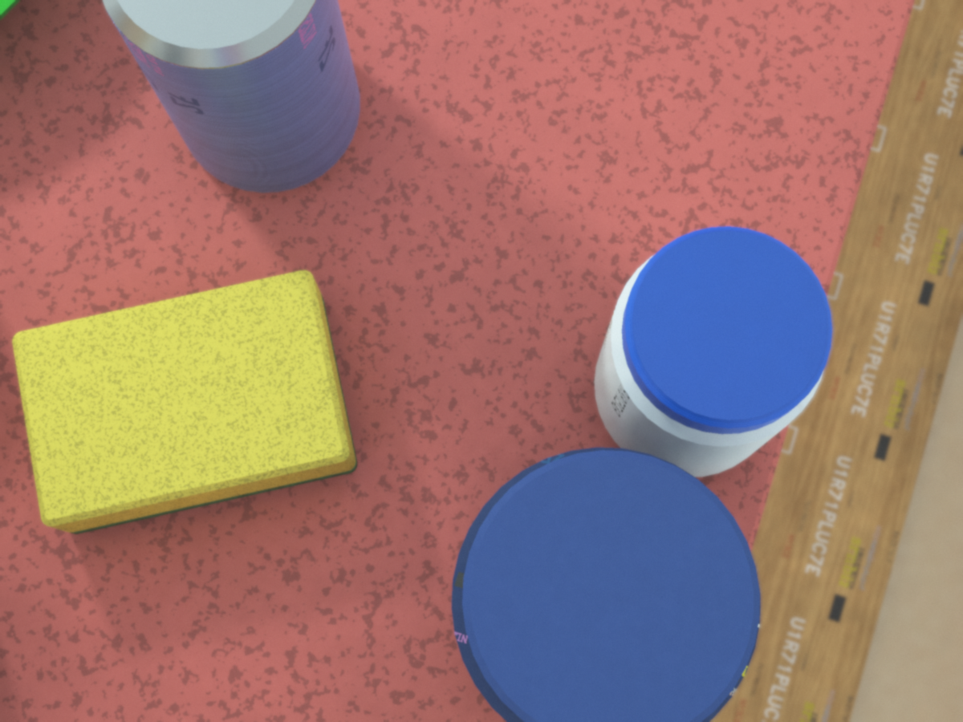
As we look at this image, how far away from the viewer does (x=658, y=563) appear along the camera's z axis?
38.9 cm

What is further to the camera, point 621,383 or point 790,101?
point 790,101

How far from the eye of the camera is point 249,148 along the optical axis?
484 mm

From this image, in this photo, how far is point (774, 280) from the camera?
422mm

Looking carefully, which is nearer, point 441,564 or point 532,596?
point 532,596

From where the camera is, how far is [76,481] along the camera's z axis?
480mm

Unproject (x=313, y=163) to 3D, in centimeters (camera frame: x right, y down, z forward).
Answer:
(-5.9, -6.9, 51.5)

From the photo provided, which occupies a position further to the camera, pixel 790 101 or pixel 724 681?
pixel 790 101

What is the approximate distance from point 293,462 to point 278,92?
0.119 m

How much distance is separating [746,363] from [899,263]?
1069mm

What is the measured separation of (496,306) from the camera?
525 mm

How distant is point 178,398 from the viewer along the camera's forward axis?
486 mm

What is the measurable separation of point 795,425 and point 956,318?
0.190m

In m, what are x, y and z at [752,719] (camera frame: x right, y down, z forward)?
(0.247, 0.328, 1.345)

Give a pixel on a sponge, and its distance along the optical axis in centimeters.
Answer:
(183, 403), 48.5 centimeters

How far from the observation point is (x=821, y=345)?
0.418 metres

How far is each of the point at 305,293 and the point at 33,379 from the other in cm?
9.4

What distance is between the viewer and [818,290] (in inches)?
16.60
